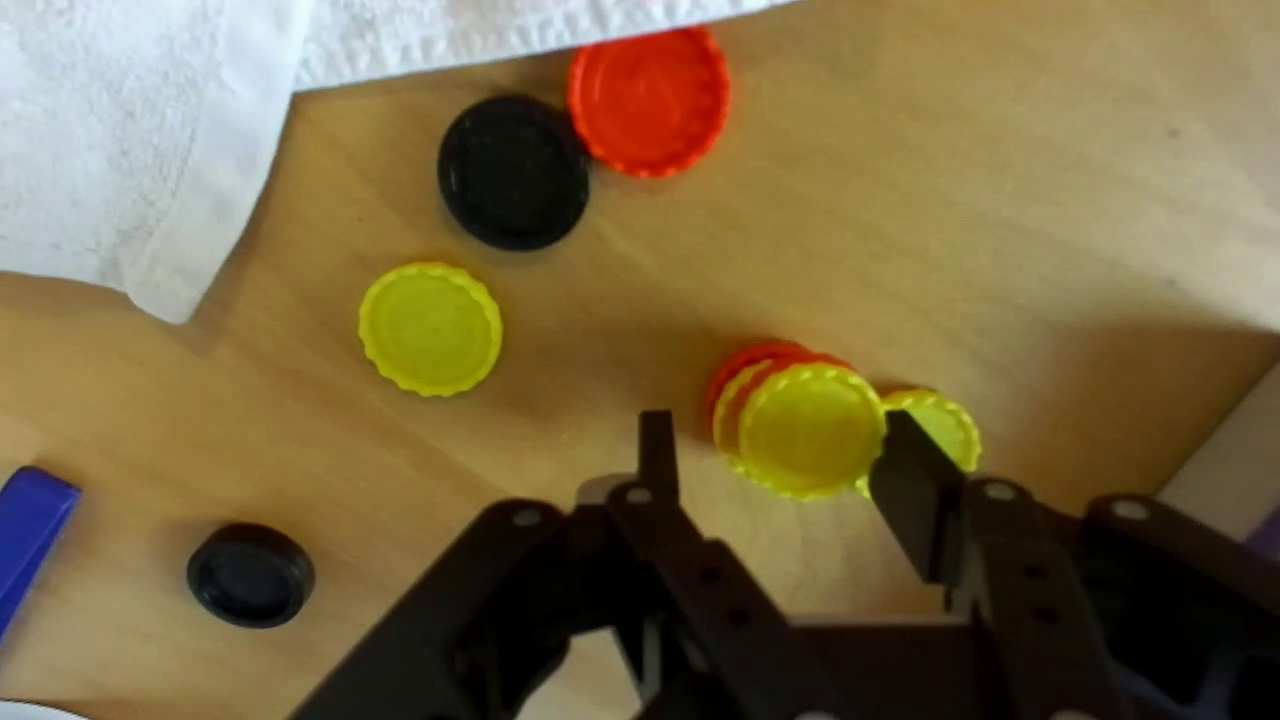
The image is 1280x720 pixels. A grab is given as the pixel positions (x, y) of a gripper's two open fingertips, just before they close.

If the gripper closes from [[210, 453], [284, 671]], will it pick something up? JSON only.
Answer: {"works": true}

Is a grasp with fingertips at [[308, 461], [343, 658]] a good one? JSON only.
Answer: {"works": false, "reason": "slips"}

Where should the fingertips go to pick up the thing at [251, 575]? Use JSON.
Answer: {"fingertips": [[163, 520], [340, 619]]}

